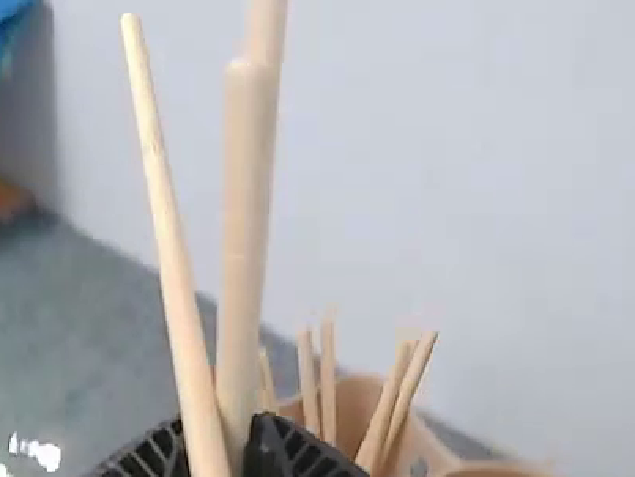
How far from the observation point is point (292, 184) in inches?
19.60

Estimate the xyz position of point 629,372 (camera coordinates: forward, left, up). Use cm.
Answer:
(42.7, -18.5, -8.0)

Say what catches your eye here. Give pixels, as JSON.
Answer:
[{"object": "stored chopsticks", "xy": [328, 383]}]

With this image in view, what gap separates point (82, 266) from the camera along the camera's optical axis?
0.57 m

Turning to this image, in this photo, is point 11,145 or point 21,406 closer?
point 21,406

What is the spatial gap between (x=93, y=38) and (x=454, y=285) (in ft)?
1.04

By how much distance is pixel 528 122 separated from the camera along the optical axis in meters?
0.40

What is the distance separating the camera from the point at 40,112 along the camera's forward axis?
0.60 meters

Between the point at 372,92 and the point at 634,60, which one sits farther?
the point at 372,92

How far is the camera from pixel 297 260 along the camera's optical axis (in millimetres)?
525

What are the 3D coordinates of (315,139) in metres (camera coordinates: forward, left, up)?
(0.472, 0.001, 0.065)

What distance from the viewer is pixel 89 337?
1.649ft

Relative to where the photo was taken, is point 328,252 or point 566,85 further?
point 328,252

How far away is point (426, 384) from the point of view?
0.51 metres

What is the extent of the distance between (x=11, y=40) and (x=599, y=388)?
1.543 ft

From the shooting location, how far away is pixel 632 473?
454 mm

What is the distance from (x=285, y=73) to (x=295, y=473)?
38.3cm

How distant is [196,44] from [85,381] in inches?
9.42
